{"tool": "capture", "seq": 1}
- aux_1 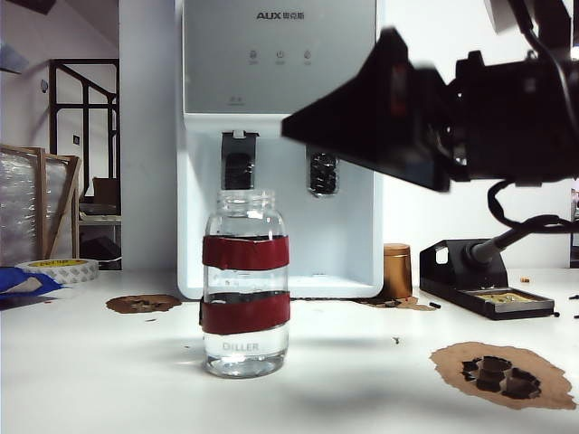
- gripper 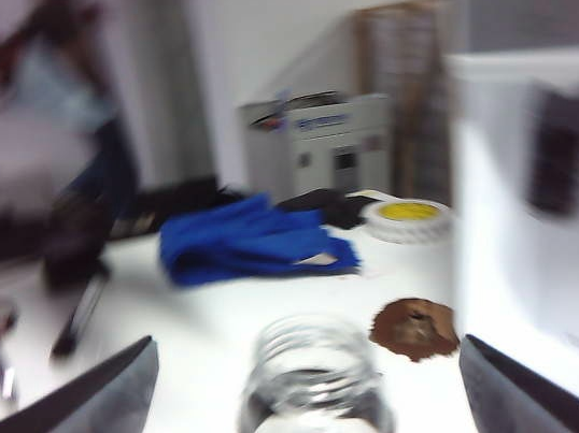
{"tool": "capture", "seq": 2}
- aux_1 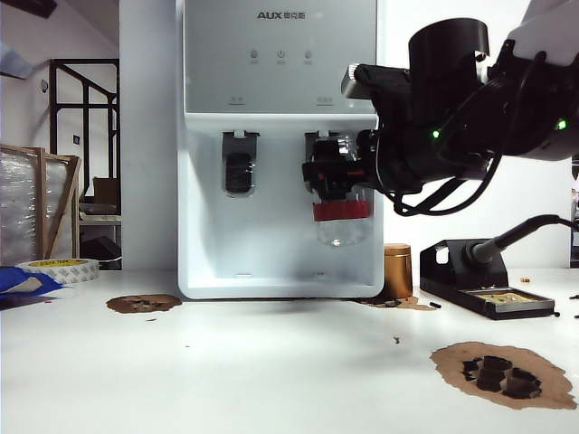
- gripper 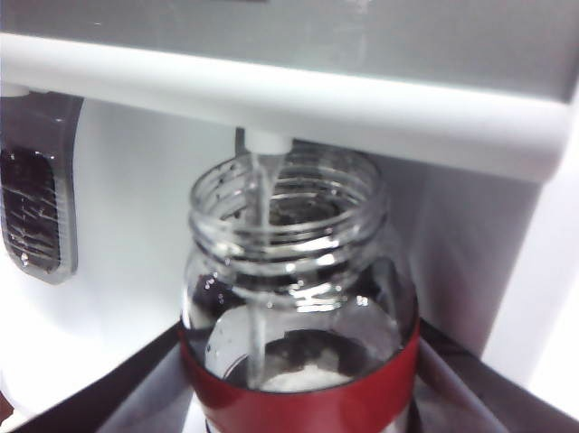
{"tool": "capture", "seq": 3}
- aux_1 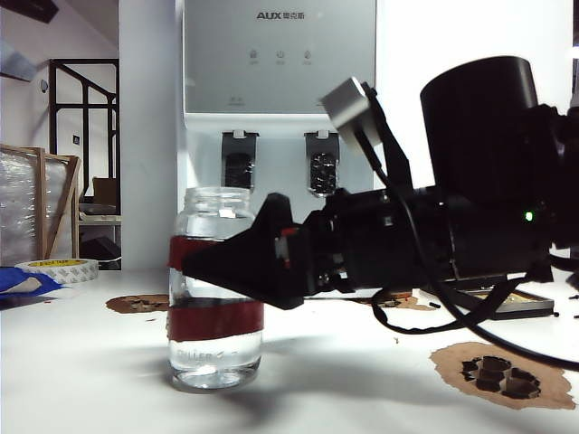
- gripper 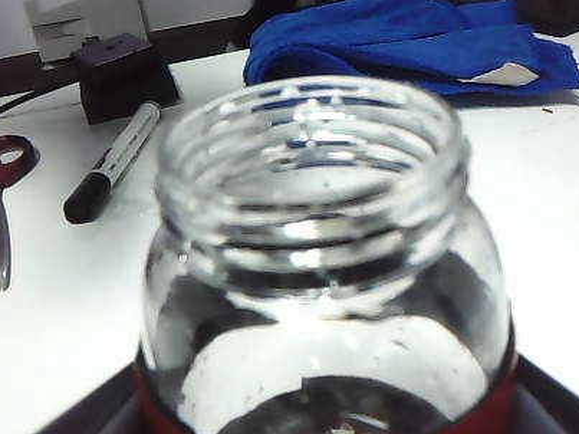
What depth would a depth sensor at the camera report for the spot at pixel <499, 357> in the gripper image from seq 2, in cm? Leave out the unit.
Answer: 9.6
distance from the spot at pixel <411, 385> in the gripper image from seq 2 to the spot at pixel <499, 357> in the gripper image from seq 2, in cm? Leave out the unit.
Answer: 2.3
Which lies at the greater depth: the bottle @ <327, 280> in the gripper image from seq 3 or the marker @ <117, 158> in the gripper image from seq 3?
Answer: marker
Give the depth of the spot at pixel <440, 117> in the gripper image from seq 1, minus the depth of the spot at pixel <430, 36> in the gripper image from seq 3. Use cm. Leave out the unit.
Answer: 141.6
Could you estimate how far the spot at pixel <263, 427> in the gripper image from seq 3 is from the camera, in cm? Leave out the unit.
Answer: 7.3
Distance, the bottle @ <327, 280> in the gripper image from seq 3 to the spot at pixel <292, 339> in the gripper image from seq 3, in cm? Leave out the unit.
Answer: 0.8
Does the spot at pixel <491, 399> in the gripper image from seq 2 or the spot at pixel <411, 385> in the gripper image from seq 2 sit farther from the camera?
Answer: spot at pixel <411, 385> in the gripper image from seq 2
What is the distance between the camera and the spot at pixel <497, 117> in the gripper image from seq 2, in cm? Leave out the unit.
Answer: 6.5
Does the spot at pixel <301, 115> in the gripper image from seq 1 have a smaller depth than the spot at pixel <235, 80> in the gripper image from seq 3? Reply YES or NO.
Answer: NO
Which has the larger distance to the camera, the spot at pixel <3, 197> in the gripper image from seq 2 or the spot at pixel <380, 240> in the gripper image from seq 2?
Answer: spot at pixel <3, 197> in the gripper image from seq 2
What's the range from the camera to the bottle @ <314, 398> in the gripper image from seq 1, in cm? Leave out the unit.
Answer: 17.3
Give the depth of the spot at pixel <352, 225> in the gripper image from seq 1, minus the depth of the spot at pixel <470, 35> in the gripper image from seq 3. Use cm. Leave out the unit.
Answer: 25.0
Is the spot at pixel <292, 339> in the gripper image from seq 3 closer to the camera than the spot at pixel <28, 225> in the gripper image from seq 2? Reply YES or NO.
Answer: YES
